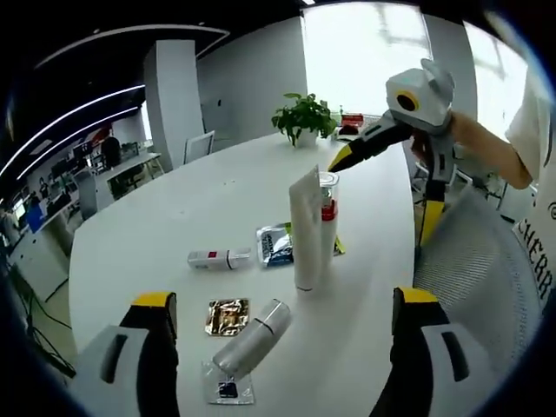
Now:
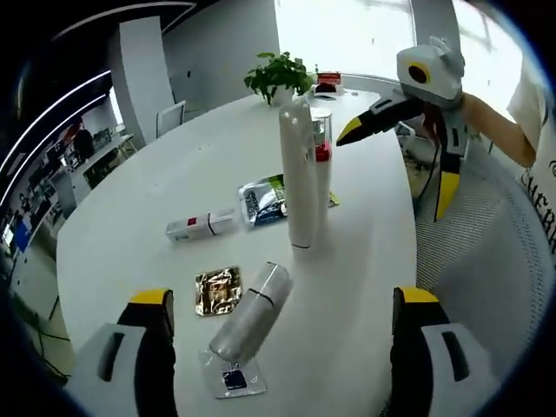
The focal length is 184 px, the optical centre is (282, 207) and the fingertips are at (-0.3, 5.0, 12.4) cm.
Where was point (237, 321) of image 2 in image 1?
[240, 343]
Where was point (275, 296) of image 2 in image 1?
[276, 327]
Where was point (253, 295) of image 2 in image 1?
[257, 324]
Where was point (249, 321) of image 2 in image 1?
[250, 343]
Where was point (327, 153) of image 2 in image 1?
[334, 213]
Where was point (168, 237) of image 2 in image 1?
[188, 265]
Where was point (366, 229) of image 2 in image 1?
[366, 276]
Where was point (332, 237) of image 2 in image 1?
[333, 283]
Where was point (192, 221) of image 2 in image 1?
[212, 255]
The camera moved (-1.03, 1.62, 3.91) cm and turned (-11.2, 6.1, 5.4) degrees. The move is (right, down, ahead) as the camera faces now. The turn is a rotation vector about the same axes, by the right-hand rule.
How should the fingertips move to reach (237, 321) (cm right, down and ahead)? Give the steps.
In image 1: (240, 343)
Lens distortion: too large to triangulate
Depth ≈ 15.1 cm
Right of the camera ≈ -4.4 cm
Down from the camera ≈ 11.2 cm
Offset = (right, down, depth) - fingertips = (-4.4, 11.2, 15.1) - (-0.3, 5.0, 12.4) = (-4.1, 6.2, 2.7) cm
Is that point where the fingertips would close? no
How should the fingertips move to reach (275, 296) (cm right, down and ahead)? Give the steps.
In image 1: (276, 327)
Lens distortion: too large to triangulate
Depth ≈ 18.1 cm
Right of the camera ≈ -0.7 cm
Down from the camera ≈ 9.5 cm
Offset = (right, down, depth) - fingertips = (-0.7, 9.5, 18.1) - (-0.3, 5.0, 12.4) = (-0.4, 4.5, 5.7) cm
Is that point where the fingertips would close? no
